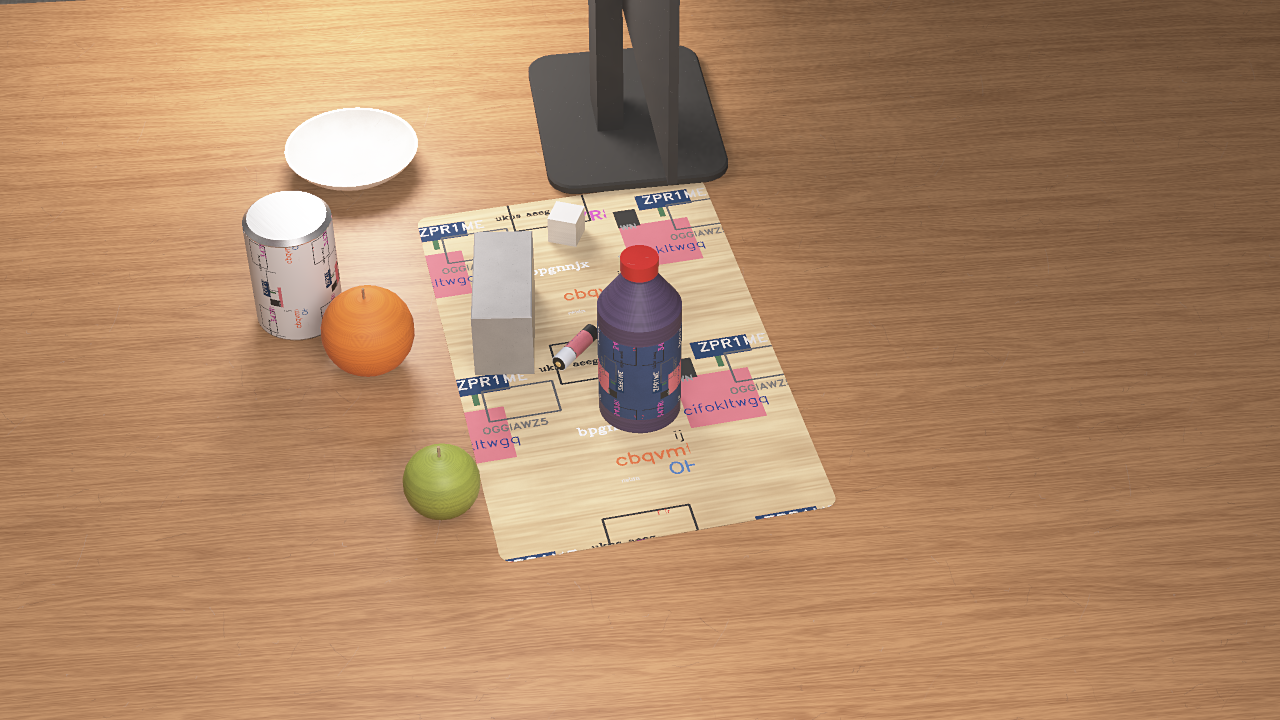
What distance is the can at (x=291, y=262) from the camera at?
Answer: 1.71 meters
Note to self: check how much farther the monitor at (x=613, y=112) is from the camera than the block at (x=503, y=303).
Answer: 0.26 meters
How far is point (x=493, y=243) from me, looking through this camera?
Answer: 1.77 meters
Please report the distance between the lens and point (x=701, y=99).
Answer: 2.02 meters
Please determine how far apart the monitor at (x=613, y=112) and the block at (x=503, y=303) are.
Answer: 0.33 meters
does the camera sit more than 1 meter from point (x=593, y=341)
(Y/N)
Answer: Y
